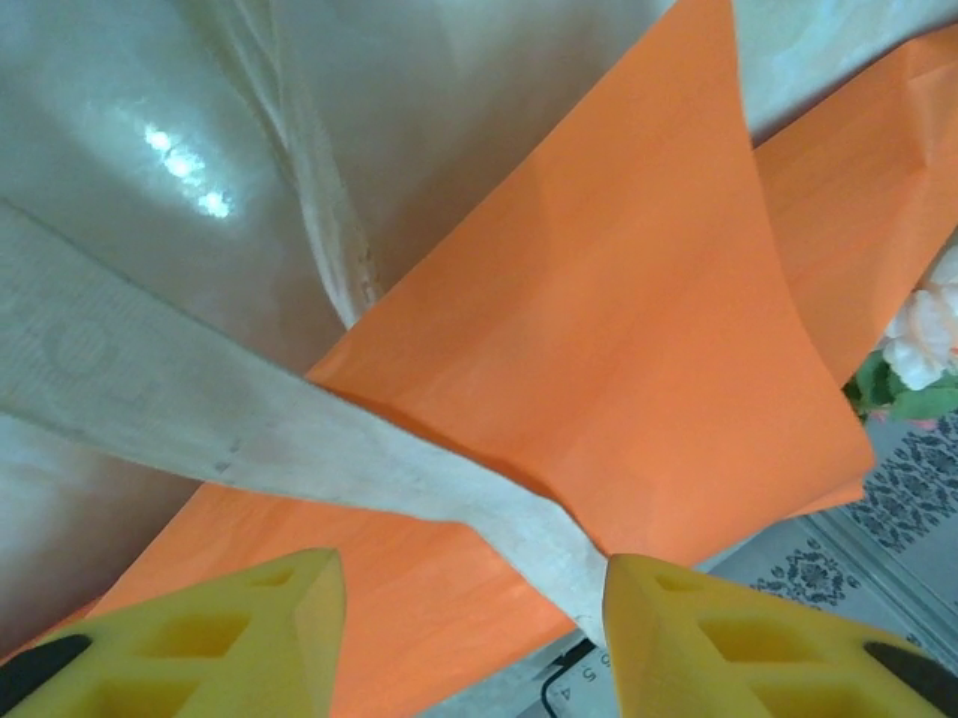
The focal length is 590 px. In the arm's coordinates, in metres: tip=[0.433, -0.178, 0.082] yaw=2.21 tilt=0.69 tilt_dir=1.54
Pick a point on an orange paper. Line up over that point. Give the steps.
Orange paper: pixel (606, 337)
Where the gripper would land: (352, 390)
Offset right in the picture ≈ 0.064 m
Offset up in the picture ≈ -0.015 m, after correcting for the viewing angle (in raw pixels, the point is above the landing spot)
Picture right, in the arm's axes = (cos(yaw), sin(yaw)) = (cos(2.21), sin(2.21)) = (-0.597, 0.803)
Picture up, in the arm's axes = (-sin(yaw), cos(yaw)) = (-0.803, -0.597)
Move = offset right × picture right + offset up × picture up = 0.064 × (-0.597, 0.803) + (-0.015) × (-0.803, -0.597) = (-0.026, 0.060) m
New position = tip + move = (0.433, -0.178) + (-0.026, 0.060) = (0.407, -0.118) m
Length of the move = √((-0.026)² + 0.060²) = 0.065 m
Lined up before moving (within 0.02 m)? 0.065 ≥ 0.02, so no
